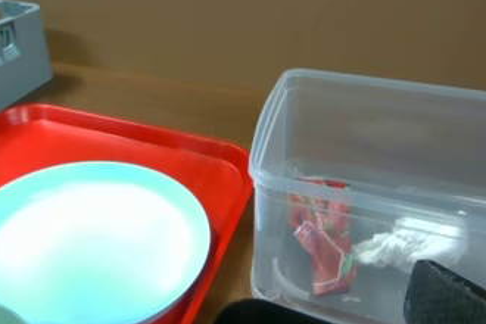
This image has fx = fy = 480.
Is the red wrapper or the plate at (81, 246) nearer my end effector? Answer: The red wrapper
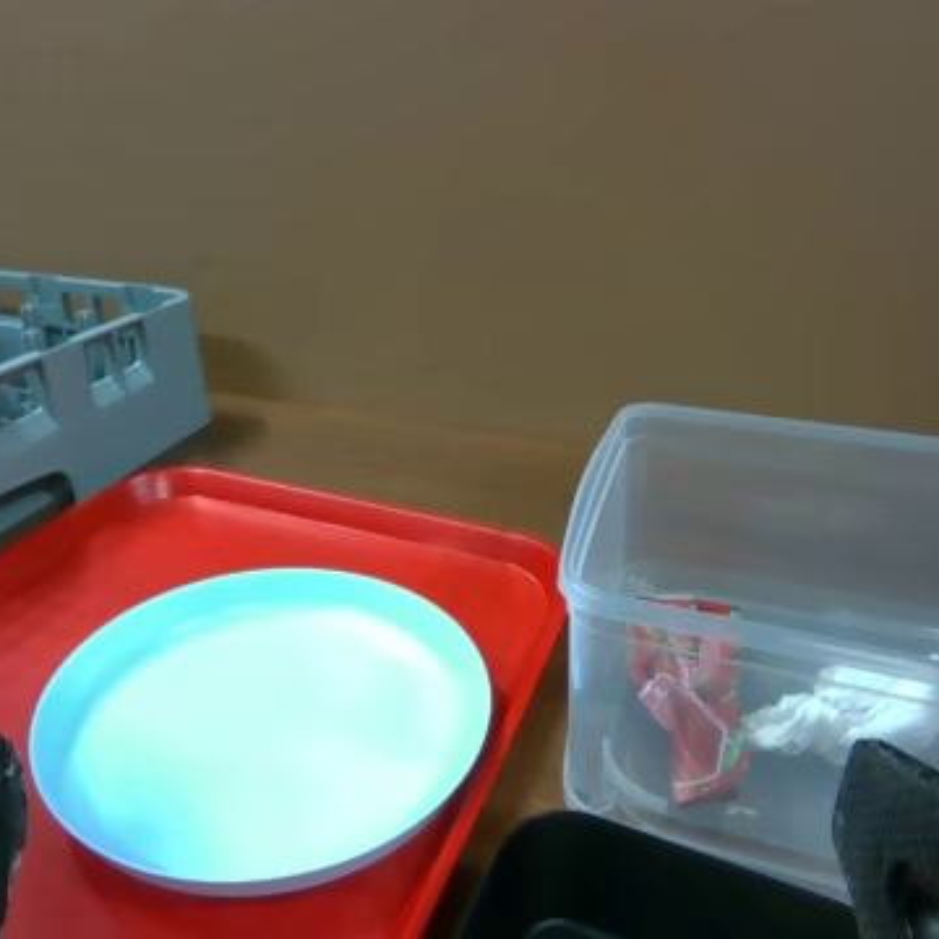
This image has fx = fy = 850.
Is the plate at (262, 718) or the red wrapper nearer my end effector? Answer: The red wrapper
